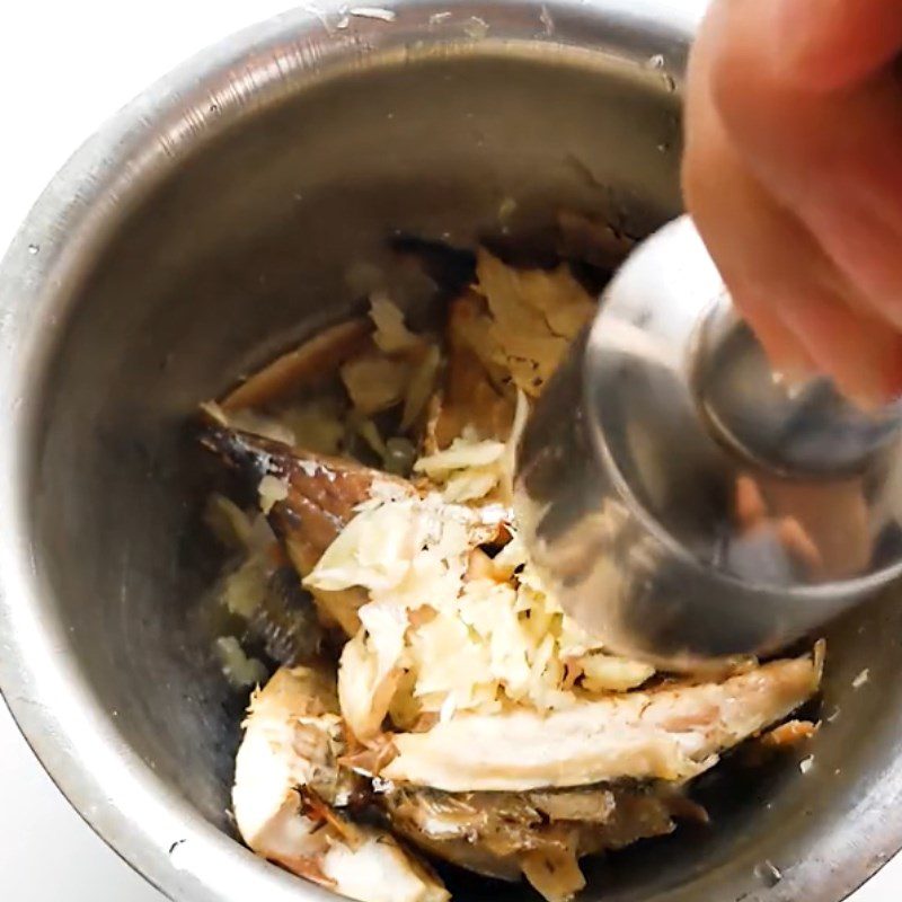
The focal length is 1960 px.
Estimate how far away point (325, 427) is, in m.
0.36
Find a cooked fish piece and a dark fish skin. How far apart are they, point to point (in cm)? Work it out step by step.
Cooked fish piece: pixel (604, 733), depth ~ 31.0 cm
Dark fish skin: pixel (303, 503), depth ~ 34.1 cm
Offset in the image plane ~ 6.1 cm
Depth offset = 34.1 - 31.0 = 3.1 cm
Distance = sqrt(offset in the image plane**2 + depth offset**2) = sqrt(6.1**2 + 3.1**2) = 6.8 cm
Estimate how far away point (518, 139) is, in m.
0.33
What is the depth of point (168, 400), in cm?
33.1
